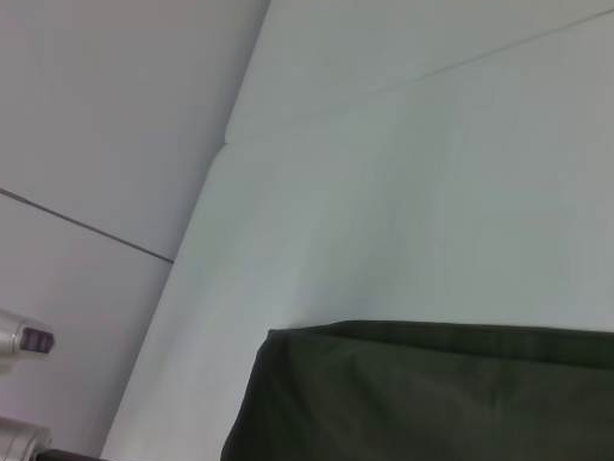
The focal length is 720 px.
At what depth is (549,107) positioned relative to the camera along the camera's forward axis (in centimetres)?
44.8

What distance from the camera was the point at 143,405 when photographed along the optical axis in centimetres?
79.7

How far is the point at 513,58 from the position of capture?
0.50 m

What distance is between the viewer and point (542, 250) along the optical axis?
406 millimetres

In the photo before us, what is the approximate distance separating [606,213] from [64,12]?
68.9cm

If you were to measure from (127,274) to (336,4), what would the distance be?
15.69 inches

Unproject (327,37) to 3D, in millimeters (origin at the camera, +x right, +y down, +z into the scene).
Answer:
(22, -206, 775)

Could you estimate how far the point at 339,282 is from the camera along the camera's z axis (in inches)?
22.31

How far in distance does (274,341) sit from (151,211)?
0.38 m

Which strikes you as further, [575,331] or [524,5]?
[524,5]

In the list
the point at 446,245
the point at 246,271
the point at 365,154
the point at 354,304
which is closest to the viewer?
the point at 446,245

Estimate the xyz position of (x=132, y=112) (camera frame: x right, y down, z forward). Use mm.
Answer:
(-211, -143, 891)

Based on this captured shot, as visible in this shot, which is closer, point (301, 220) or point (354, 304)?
point (354, 304)

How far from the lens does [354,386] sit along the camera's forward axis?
1.567 ft

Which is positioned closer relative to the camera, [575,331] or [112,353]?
[575,331]

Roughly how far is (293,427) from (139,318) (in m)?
0.42

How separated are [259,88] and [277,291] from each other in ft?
1.07

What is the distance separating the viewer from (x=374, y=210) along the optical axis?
567mm

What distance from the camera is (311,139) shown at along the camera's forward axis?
0.71 metres

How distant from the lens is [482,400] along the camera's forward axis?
0.39 meters

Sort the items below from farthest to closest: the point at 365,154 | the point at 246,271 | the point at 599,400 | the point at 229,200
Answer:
1. the point at 229,200
2. the point at 246,271
3. the point at 365,154
4. the point at 599,400

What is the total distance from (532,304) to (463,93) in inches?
7.72

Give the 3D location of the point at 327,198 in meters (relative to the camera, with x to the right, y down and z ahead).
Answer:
(0.018, -0.029, 0.638)
